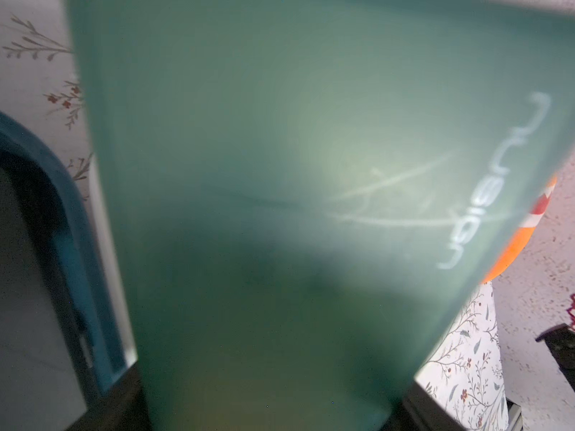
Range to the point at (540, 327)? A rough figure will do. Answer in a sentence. Measured from the camera, the point at (540, 327) is 473 millimetres away.
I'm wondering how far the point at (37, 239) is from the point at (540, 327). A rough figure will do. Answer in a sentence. The point at (540, 327) and the point at (37, 239) sit about 706 millimetres from each other.
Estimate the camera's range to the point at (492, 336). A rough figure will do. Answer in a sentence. The estimated depth of the point at (492, 336) from the camera is 448 millimetres.
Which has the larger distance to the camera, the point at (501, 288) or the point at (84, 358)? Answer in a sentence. Of the point at (501, 288) and the point at (84, 358), the more distant from the viewpoint is the point at (501, 288).
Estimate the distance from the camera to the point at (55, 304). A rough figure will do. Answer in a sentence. From the viewpoint of this photo, the point at (55, 304) is 114 millimetres away.
